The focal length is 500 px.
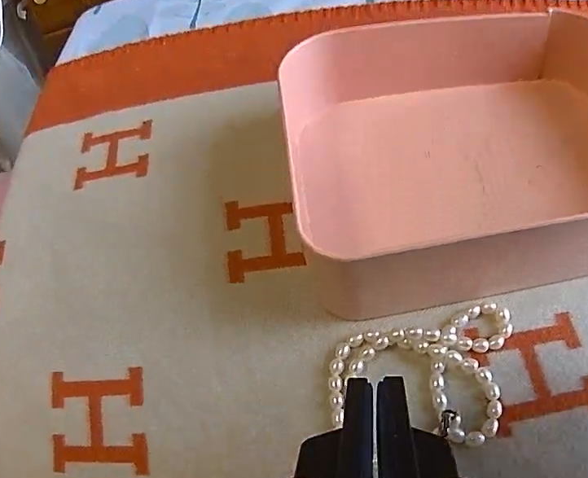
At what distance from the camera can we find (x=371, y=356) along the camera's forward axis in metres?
0.182

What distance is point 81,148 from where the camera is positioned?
27.6cm

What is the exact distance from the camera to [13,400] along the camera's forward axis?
19.3 centimetres

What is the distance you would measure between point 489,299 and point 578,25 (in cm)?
15.9

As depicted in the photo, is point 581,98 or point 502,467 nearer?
point 502,467

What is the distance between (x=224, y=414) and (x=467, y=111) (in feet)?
0.615

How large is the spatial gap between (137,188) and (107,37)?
17.9cm

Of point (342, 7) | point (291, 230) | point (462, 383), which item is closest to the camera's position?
point (462, 383)

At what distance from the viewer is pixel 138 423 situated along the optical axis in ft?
0.591

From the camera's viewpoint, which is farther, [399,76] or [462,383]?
[399,76]

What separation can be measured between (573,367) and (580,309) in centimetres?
2.6

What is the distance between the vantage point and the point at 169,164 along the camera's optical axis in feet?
0.838

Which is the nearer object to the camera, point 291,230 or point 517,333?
point 517,333

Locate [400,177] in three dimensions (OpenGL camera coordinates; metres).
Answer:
(0.048, 0.029, -0.226)

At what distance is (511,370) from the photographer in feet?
0.554

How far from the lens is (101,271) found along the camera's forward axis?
0.734 feet

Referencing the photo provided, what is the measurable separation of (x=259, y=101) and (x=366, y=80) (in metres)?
0.061

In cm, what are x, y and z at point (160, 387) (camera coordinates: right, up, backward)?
(-5.4, -5.7, -18.8)

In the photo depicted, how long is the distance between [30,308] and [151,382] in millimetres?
81

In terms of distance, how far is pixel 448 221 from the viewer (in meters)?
0.209

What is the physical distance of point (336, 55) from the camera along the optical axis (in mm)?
234

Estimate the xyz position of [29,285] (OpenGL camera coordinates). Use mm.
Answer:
(-134, -21, -226)

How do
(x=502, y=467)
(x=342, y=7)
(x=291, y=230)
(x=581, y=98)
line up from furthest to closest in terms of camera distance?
(x=342, y=7)
(x=581, y=98)
(x=291, y=230)
(x=502, y=467)
